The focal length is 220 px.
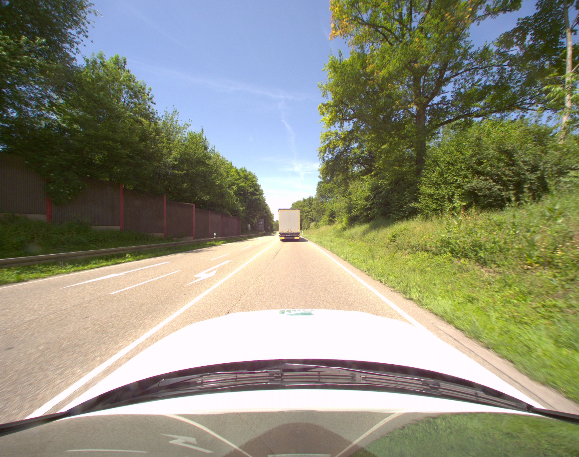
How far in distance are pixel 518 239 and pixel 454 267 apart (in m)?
1.49

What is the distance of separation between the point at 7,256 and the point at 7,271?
5.34 feet

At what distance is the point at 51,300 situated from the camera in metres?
5.03

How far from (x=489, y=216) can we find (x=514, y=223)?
132cm

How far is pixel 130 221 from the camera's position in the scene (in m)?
16.8

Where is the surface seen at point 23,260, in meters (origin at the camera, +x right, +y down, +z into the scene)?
(-9.62, 1.19, 7.73)

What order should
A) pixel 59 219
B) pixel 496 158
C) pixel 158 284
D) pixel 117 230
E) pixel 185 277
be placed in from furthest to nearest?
pixel 117 230
pixel 59 219
pixel 496 158
pixel 185 277
pixel 158 284

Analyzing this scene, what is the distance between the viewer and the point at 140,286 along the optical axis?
6096mm

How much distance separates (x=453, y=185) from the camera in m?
9.85

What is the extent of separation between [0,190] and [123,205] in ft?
19.6

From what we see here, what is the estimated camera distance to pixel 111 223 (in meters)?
15.5

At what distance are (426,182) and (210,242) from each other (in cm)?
2123

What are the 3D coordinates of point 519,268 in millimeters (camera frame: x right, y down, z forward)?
(4950, 891, 4739)

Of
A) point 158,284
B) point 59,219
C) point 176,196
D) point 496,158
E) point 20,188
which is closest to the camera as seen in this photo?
point 158,284

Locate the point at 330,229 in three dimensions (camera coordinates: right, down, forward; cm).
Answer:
(519, 34, 3074)

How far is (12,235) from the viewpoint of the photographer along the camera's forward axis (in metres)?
9.40

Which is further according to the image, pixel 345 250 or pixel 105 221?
pixel 105 221

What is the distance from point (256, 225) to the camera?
76.6 metres

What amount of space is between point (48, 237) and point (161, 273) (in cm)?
832

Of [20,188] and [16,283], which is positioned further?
[20,188]

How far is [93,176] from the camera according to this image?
13.6m

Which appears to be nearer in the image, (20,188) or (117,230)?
(20,188)

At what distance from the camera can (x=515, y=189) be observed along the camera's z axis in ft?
23.2
